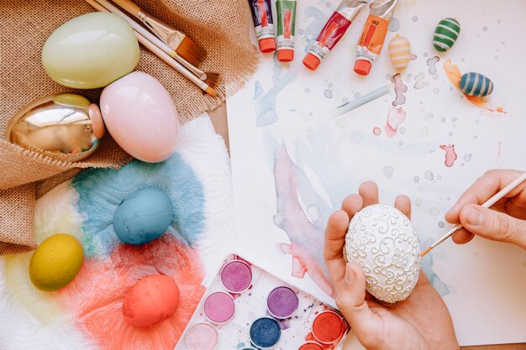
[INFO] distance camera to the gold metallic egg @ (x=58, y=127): 677mm
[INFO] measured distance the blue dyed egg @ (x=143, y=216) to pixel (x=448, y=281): 284mm
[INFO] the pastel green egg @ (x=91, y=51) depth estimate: 674mm
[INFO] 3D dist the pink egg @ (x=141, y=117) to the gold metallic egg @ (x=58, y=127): 71mm
